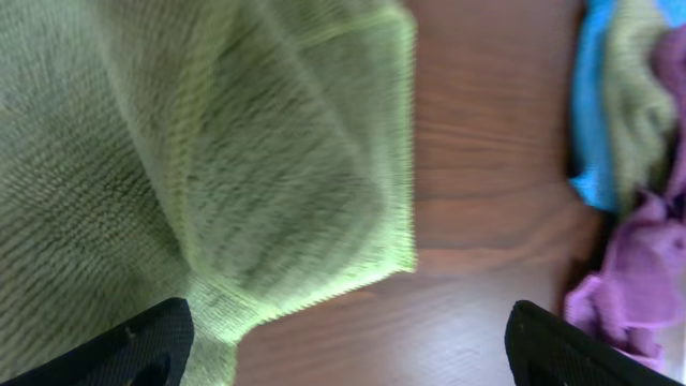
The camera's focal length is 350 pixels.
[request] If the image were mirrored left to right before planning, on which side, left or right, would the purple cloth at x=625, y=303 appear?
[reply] left
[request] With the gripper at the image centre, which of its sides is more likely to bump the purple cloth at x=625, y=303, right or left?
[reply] right
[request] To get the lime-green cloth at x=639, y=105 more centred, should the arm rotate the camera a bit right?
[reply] yes
